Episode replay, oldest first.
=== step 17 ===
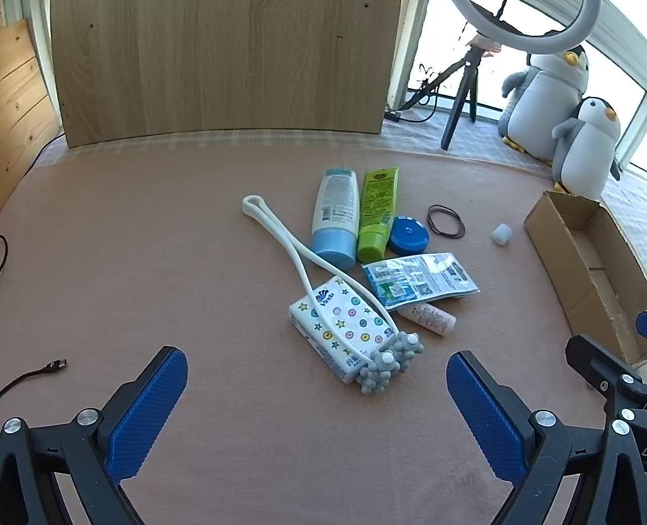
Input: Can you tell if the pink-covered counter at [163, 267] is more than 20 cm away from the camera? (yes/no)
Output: Yes
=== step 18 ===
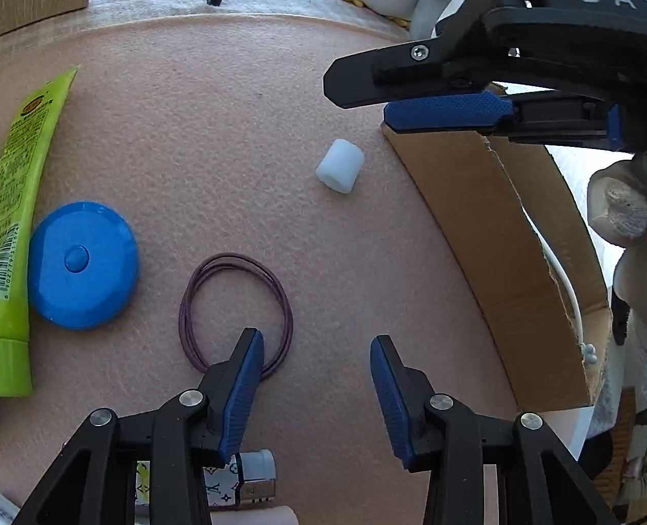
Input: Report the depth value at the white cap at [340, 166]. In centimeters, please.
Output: 17.2 cm
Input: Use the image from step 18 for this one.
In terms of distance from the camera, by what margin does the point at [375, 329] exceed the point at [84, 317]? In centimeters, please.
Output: 6.9 cm
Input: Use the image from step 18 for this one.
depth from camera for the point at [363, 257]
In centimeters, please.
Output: 17.1 cm
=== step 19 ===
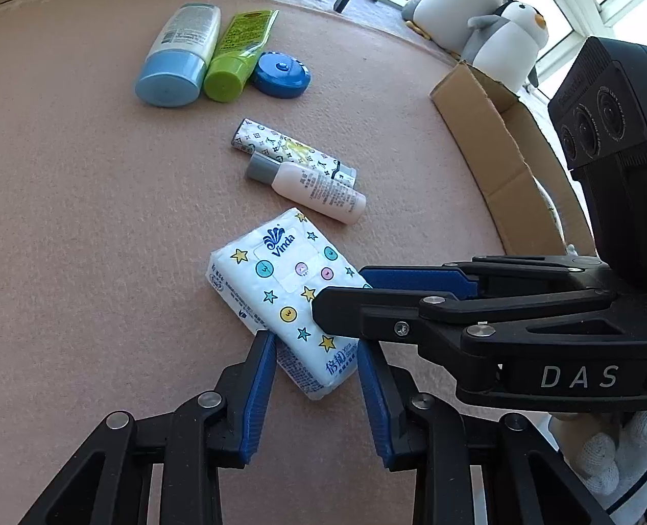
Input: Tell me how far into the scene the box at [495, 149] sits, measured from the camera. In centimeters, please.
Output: 27.8 cm
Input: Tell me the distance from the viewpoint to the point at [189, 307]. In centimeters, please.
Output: 14.2 cm
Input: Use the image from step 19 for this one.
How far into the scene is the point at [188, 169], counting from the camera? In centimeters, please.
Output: 16.7 cm
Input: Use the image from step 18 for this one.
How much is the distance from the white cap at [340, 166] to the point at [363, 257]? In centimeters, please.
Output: 5.3 cm
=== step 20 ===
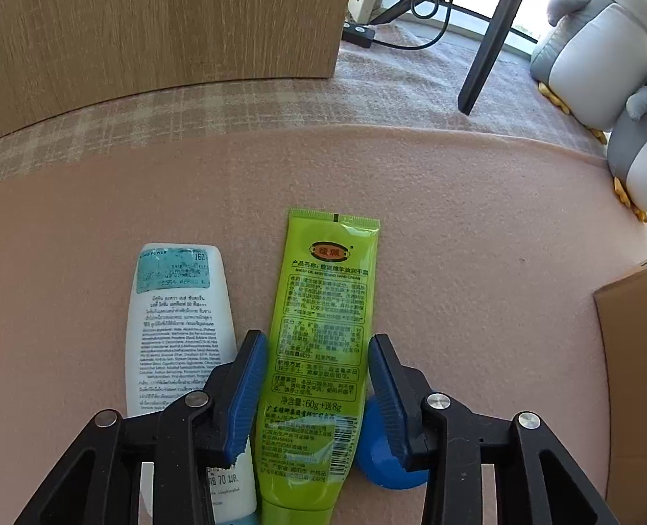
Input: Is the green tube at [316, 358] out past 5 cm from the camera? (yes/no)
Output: Yes
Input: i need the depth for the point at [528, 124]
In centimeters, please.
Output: 25.5 cm
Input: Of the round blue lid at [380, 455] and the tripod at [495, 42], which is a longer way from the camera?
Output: The tripod
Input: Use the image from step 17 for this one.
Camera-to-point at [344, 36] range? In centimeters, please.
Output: 37.5 cm
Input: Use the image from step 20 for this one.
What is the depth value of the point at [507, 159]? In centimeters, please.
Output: 21.6 cm
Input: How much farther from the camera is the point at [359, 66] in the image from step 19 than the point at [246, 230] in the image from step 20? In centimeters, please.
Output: 14.1 cm
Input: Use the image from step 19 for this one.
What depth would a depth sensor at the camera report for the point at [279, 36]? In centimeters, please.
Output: 26.1 cm
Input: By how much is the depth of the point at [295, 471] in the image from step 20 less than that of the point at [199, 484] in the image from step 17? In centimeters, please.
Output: 7.9 cm
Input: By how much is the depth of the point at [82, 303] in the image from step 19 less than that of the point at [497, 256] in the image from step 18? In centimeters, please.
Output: 6.7 cm
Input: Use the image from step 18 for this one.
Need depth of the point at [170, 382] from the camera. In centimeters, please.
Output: 10.7 cm
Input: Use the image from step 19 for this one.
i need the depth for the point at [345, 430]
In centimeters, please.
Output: 14.8 cm
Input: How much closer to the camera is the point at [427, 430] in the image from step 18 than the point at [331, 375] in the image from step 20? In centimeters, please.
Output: 5.0 cm
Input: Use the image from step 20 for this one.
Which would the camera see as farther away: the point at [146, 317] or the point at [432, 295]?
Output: The point at [432, 295]
